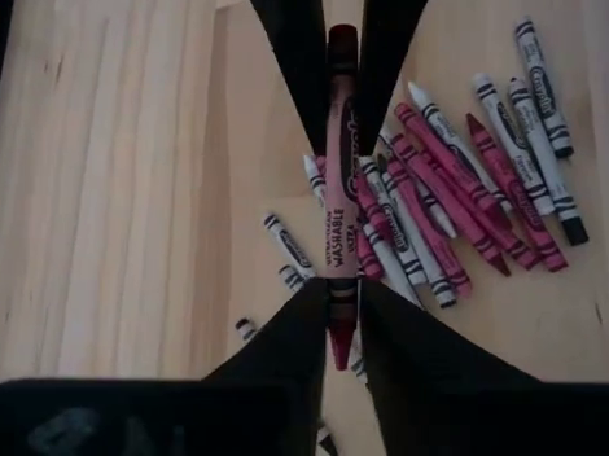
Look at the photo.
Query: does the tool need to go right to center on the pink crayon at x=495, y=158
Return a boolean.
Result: True
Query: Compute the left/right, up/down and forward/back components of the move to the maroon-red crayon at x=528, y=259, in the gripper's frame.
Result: The TCP reaches the maroon-red crayon at x=528, y=259 after a tool-frame translation of 9.5cm to the right, 2.8cm down and 8.6cm forward.
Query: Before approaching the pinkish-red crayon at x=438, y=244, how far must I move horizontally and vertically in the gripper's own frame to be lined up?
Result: Aligning the claw with the pinkish-red crayon at x=438, y=244 in gripper coordinates takes 5.6cm to the right and 2.6cm down.
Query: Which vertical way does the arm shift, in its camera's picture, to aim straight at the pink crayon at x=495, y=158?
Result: To point right at the pink crayon at x=495, y=158, the image-frame shift for the gripper is up.
